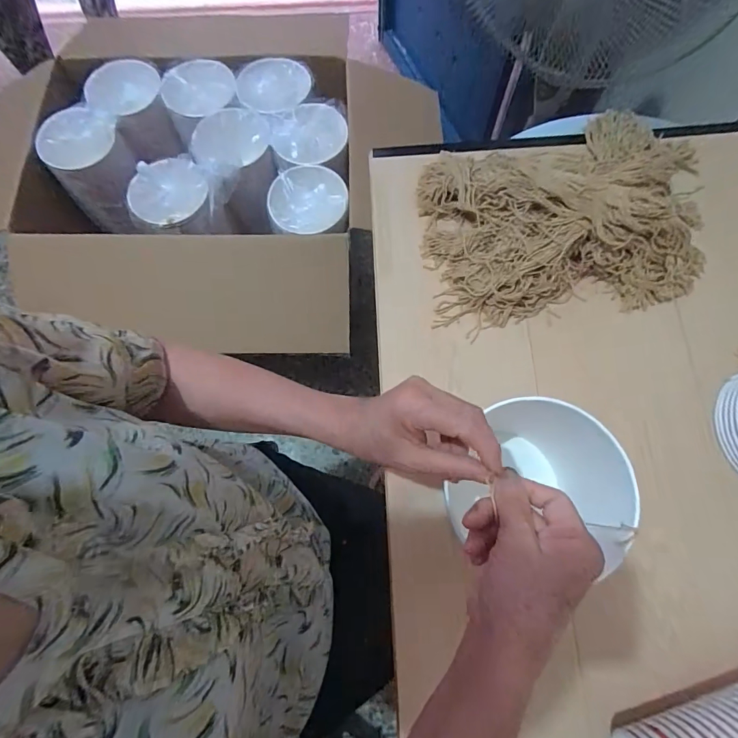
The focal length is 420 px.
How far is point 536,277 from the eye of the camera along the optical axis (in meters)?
0.529

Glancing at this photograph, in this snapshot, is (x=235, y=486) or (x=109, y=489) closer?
(x=109, y=489)

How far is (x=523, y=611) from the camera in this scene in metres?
0.252

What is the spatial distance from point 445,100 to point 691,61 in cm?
76.3

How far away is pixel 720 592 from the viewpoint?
0.464m

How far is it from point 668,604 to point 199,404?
553 mm

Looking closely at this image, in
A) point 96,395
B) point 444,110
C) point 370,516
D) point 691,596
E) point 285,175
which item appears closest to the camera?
point 96,395

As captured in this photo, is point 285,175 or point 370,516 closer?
point 370,516

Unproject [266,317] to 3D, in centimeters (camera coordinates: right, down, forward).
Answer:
(-20.4, -10.3, 83.1)

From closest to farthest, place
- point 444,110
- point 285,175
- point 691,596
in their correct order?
point 691,596 < point 285,175 < point 444,110

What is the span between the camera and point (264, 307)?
0.830 m

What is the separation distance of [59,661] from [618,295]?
2.097ft

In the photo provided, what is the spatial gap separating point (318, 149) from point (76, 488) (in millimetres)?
839

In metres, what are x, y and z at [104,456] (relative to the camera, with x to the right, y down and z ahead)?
(-0.160, 0.053, 0.253)

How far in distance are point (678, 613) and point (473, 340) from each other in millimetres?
382

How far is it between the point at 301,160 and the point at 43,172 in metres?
0.551

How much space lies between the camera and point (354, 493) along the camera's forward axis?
0.618 metres

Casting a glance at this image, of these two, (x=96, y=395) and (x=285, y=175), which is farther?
(x=285, y=175)

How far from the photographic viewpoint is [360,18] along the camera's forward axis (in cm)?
154.4

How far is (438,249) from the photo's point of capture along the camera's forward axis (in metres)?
0.570

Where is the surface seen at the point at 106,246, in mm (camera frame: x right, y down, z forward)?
(-497, -233, 791)

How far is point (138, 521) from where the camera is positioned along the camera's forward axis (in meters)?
0.265

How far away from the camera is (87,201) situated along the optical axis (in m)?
0.943
